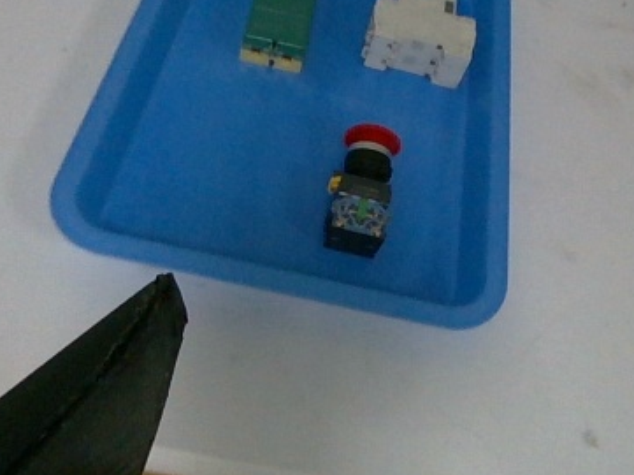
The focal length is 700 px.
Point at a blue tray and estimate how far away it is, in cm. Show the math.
Location: (204, 155)
Edge pixels: (114, 56), (509, 143)
Size in pixels = sqrt((509 - 114)^2 + (143 - 56)^2) = 404 px
Actual size ≈ 25.8 cm
Depth = focal length * actual size / size in pixels = 700 * 25.8 / 404 = 44.7 cm
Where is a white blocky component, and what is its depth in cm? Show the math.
Location: (418, 36)
Edge pixels: (370, 18), (472, 44)
Size in pixels = sqrt((472 - 370)^2 + (44 - 18)^2) = 105 px
Actual size ≈ 7.6 cm
Depth = focal length * actual size / size in pixels = 700 * 7.6 / 105 = 50.7 cm
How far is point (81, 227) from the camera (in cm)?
36.1
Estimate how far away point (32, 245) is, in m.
0.381
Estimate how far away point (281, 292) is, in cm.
37.6
